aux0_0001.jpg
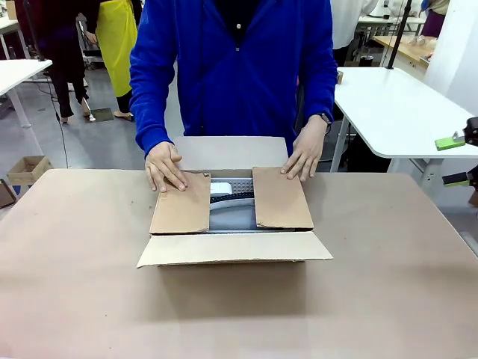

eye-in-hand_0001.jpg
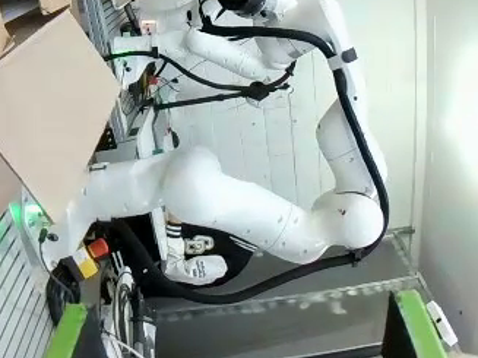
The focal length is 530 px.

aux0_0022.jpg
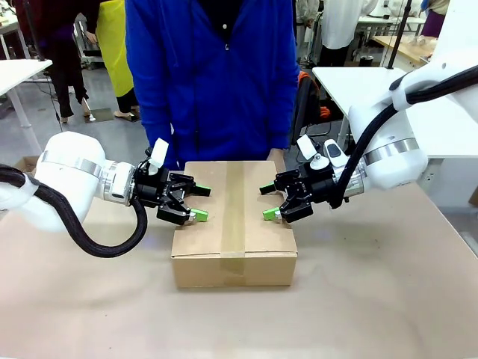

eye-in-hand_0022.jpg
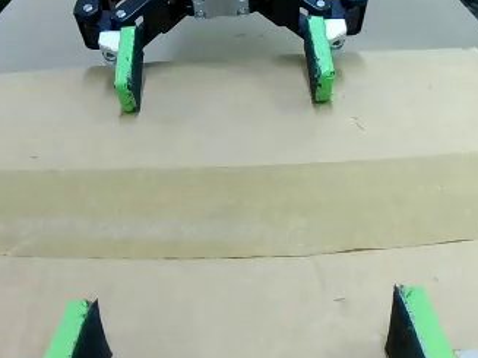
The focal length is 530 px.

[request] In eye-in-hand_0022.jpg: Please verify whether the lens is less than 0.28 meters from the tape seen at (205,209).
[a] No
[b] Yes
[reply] [b] Yes
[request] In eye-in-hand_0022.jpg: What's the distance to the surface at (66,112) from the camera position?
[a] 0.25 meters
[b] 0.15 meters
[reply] [a] 0.25 meters
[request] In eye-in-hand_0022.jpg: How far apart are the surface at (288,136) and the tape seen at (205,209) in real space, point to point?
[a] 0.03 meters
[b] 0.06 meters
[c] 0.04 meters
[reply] [b] 0.06 meters
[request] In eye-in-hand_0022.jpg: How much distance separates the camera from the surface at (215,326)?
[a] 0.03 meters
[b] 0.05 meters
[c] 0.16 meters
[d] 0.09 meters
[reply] [c] 0.16 meters
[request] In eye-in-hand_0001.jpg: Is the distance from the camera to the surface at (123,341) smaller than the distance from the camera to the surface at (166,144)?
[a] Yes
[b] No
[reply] [a] Yes
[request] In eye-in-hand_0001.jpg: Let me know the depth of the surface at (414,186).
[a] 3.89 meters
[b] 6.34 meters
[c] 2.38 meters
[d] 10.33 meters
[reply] [a] 3.89 meters
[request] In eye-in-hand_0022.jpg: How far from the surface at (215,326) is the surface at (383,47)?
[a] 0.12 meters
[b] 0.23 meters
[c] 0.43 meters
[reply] [c] 0.43 meters
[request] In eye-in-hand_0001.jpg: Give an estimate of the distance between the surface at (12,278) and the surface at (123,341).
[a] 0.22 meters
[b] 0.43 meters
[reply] [b] 0.43 meters
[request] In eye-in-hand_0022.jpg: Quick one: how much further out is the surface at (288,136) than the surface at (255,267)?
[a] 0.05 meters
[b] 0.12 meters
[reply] [a] 0.05 meters
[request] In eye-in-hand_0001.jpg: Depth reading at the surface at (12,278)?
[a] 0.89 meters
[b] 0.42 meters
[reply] [a] 0.89 meters
